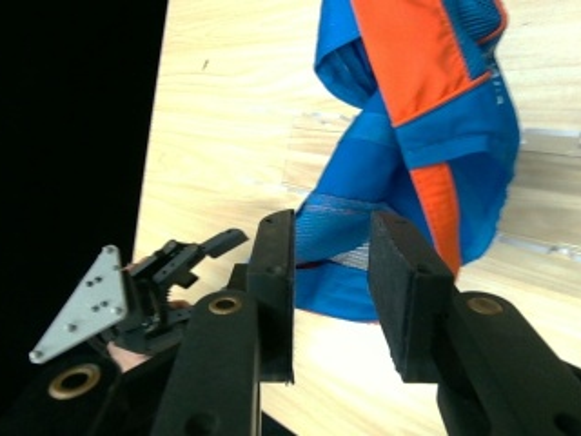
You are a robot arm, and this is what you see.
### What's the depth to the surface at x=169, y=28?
22.0 in

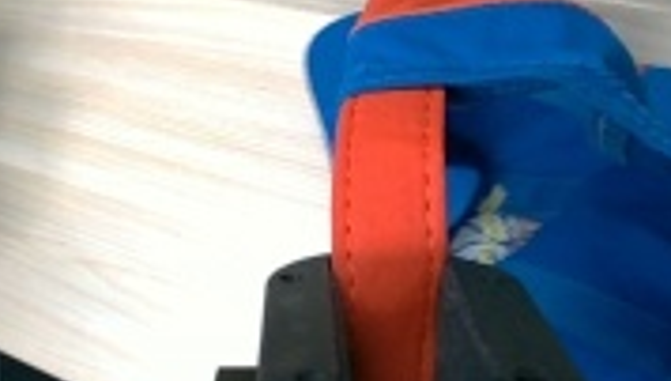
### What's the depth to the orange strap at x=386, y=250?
4.5 in

